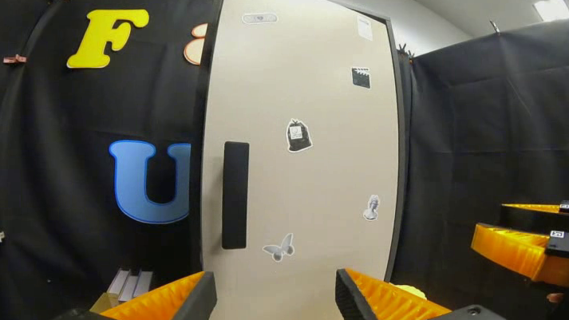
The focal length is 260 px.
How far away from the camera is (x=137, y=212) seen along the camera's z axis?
708 mm

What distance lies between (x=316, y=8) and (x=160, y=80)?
23.51 inches

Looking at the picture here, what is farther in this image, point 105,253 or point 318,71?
point 105,253

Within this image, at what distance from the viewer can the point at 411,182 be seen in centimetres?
120.8

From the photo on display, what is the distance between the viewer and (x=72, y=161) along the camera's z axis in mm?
620

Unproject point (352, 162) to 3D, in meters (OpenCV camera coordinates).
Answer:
(0.114, 0.005, 0.416)

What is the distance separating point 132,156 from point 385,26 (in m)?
0.81

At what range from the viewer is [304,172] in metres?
0.39

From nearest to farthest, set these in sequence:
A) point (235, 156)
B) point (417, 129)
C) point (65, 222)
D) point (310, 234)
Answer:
point (235, 156), point (310, 234), point (65, 222), point (417, 129)

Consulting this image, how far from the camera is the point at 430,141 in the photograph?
1152 millimetres

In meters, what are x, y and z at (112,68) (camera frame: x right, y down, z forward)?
(-0.592, -0.359, 0.684)

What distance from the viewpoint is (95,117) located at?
2.162 ft

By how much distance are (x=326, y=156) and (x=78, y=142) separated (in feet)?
2.54

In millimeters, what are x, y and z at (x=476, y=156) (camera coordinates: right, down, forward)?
(906, -14, 954)

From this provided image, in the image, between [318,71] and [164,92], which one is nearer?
[318,71]

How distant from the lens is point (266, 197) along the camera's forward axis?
362mm

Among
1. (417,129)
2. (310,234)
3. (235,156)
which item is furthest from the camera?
(417,129)

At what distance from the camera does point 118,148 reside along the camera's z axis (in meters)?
0.69

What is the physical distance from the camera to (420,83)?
1.22 metres

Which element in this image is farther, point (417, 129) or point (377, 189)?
point (417, 129)

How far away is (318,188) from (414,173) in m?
1.02

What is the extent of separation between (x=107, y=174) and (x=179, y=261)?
40.4cm

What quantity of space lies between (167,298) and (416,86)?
4.966 feet
